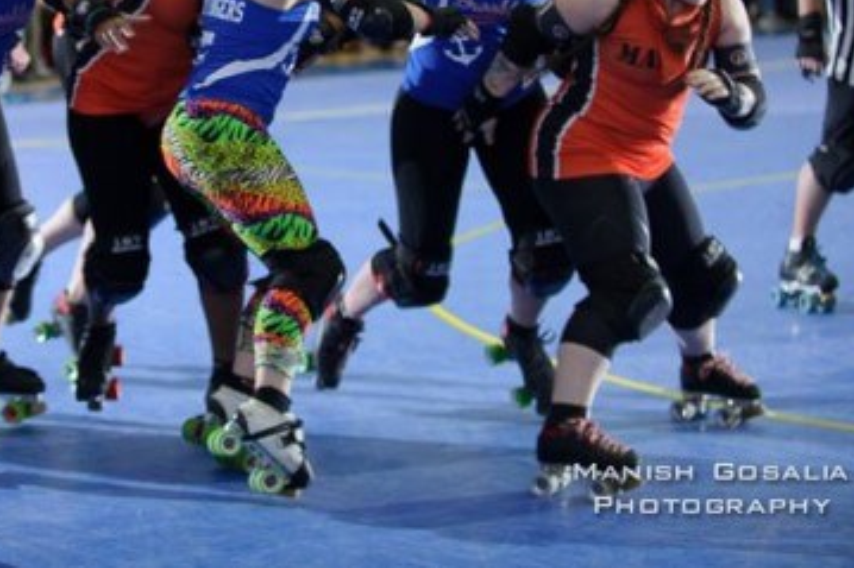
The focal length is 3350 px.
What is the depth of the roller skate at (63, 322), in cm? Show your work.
Opposite edges: (64, 293), (49, 341)
Actual size ≈ 16.0 cm
Size in the image = √((64 - 49)² + (341 - 293)²) = 50 px
Distance from the camera = focal length × actual size / size in the image = 3350 × 16.0 / 50 = 1072.0 cm
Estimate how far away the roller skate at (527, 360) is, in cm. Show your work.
Opposite edges: (509, 317), (542, 414)
Actual size ≈ 30.1 cm
Size in the image = √((542 - 509)² + (414 - 317)²) = 102 px
Distance from the camera = focal length × actual size / size in the image = 3350 × 30.1 / 102 = 988.6 cm
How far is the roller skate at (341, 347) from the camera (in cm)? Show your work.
Opposite edges: (351, 316), (317, 387)
Actual size ≈ 24.0 cm
Size in the image = √((351 - 317)² + (387 - 316)²) = 79 px
Distance from the camera = focal length × actual size / size in the image = 3350 × 24.0 / 79 = 1017.7 cm
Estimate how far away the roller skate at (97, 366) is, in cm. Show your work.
Opposite edges: (99, 322), (94, 410)
Actual size ≈ 25.5 cm
Size in the image = √((99 - 94)² + (410 - 322)²) = 88 px
Distance from the camera = focal length × actual size / size in the image = 3350 × 25.5 / 88 = 970.7 cm
